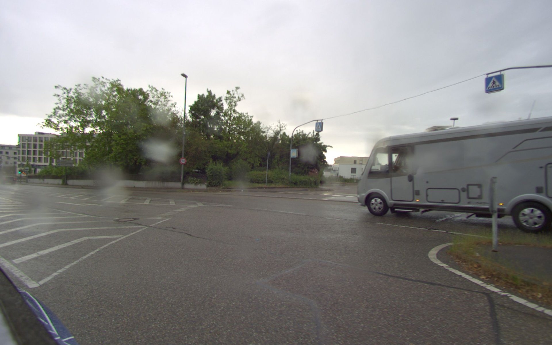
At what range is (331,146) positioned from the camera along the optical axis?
34039 millimetres

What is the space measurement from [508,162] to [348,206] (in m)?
5.75

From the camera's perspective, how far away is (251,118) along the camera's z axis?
32606 millimetres

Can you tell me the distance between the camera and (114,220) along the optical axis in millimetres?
9294

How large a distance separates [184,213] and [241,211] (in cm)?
220

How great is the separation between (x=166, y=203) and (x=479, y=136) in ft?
45.0

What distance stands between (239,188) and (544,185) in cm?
2086

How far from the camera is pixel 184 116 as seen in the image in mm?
27241

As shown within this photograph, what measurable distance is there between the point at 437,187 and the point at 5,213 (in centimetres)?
1623

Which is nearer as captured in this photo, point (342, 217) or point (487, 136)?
point (487, 136)

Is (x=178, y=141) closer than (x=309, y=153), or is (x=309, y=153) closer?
(x=178, y=141)

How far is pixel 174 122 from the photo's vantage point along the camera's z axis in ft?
97.3

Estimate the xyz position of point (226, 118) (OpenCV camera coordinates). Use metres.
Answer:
(-5.36, -6.02, 33.73)

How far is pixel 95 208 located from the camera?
1333 centimetres

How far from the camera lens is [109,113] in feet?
133

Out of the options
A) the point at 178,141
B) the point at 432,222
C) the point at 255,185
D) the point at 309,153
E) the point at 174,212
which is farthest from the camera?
the point at 309,153

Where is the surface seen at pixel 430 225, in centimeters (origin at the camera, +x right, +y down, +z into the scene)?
(453, 150, 817)

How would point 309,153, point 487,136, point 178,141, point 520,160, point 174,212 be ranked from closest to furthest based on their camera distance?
point 520,160, point 487,136, point 174,212, point 178,141, point 309,153

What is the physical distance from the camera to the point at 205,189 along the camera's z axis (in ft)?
82.9

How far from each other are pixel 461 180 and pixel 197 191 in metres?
19.2

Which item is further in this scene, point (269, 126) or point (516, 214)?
point (269, 126)

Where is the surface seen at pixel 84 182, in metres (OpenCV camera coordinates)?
(-27.71, 1.50, 42.35)

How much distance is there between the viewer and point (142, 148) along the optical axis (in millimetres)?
35823
